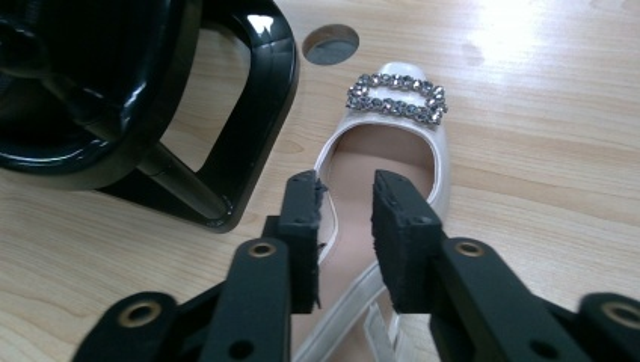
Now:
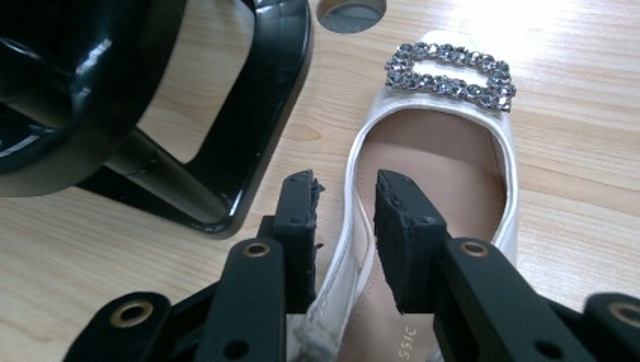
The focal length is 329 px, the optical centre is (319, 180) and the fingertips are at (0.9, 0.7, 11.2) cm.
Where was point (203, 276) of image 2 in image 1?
[207, 263]
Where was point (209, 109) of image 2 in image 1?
[213, 130]
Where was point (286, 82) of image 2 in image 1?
[275, 106]
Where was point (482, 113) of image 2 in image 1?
[418, 126]
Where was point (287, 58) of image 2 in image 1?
[276, 86]
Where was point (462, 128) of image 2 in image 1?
[406, 139]
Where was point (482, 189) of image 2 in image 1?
[426, 186]
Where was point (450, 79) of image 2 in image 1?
[394, 101]
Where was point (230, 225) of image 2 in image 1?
[228, 221]
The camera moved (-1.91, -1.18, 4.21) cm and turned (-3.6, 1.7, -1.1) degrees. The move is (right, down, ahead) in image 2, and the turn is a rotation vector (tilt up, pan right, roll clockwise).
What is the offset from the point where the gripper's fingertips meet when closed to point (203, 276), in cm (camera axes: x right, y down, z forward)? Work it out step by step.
Match in image 1: (207, 263)
Lens distortion: small
Without the rotation = (207, 263) rotated by (3.6, -1.7, 1.1) degrees = (196, 240)
Disparity in y = 240 - 276 = -36 px
Pixels from centre = 240 - 180 = 60 px
Depth = (focal length * move down - pixels from centre * move ahead) / disparity = (329 * (-1.18) - 60 * 4.21) / (-36) = (-388.22 - 252.6) / (-36) = -640.82 / (-36) = 17.8 cm
Right of the camera = (x - centre x) * depth / focal length = (203 - 319) * 17.8 / 329 = -6.3 cm
Down from the camera = (y - centre y) * depth / focal length = (276 - 180) * 17.8 / 329 = 5.2 cm
From the fingertips = (right, down, depth) - fingertips = (-6.3, 5.2, 17.8) - (0.9, 0.7, 11.2) = (-7.2, 4.5, 6.6) cm
Between the fingers? no
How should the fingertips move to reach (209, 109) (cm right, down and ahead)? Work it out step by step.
Match in image 1: (213, 130)
Lens distortion: small
Without the rotation = (213, 130) rotated by (3.6, -1.7, 1.1) degrees = (202, 106)
Disparity in x = 202 - 209 = -7 px, too small to triangulate
Estimated depth ≈ 21.7 cm
Right of the camera = (x - centre x) * depth / focal length = (209 - 319) * 21.7 / 329 = -7.3 cm
Down from the camera = (y - centre y) * depth / focal length = (109 - 180) * 21.7 / 329 = -4.7 cm
From the fingertips = (right, down, depth) - fingertips = (-7.3, -4.7, 21.7) - (0.9, 0.7, 11.2) = (-8.2, -5.4, 10.5) cm
Between the fingers? no
